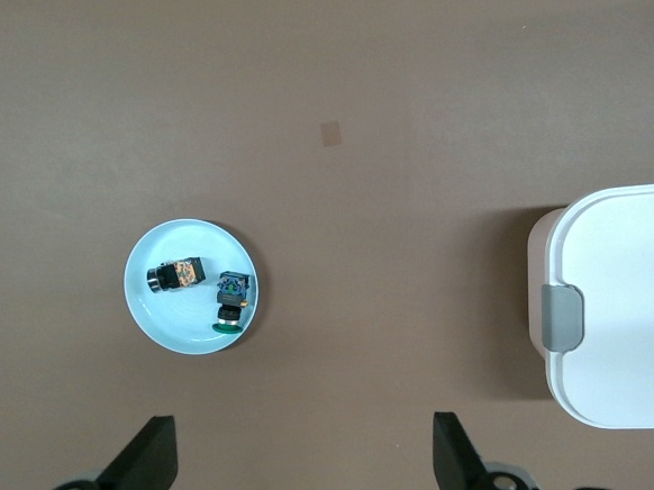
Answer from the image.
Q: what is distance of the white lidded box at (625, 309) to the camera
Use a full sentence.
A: Looking through the camera, the white lidded box at (625, 309) is about 0.399 meters away.
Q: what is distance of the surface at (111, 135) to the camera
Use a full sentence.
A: Looking through the camera, the surface at (111, 135) is about 0.589 meters away.
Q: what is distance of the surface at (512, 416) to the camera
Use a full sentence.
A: Looking through the camera, the surface at (512, 416) is about 0.575 meters away.
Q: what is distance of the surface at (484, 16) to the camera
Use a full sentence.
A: Looking through the camera, the surface at (484, 16) is about 0.529 meters away.
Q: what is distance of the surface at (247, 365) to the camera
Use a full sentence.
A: Looking through the camera, the surface at (247, 365) is about 0.604 meters away.
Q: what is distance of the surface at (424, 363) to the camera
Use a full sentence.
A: Looking through the camera, the surface at (424, 363) is about 0.580 meters away.
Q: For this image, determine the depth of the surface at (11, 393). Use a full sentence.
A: The estimated depth of the surface at (11, 393) from the camera is 0.643 meters.
